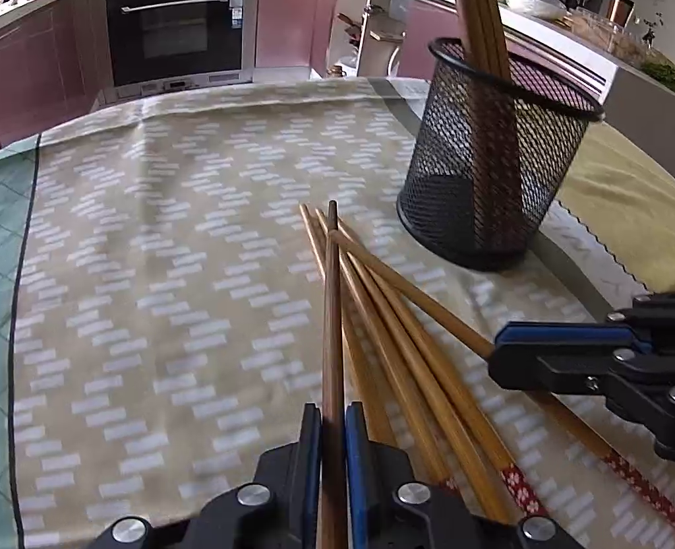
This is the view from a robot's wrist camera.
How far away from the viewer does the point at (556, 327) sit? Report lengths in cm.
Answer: 13 cm
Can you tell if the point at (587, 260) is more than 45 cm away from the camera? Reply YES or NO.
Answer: NO
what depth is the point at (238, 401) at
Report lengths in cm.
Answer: 13 cm
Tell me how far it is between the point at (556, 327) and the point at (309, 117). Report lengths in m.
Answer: 0.23 m
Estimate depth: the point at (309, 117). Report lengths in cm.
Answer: 29 cm
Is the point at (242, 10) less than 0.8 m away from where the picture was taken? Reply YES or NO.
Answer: NO
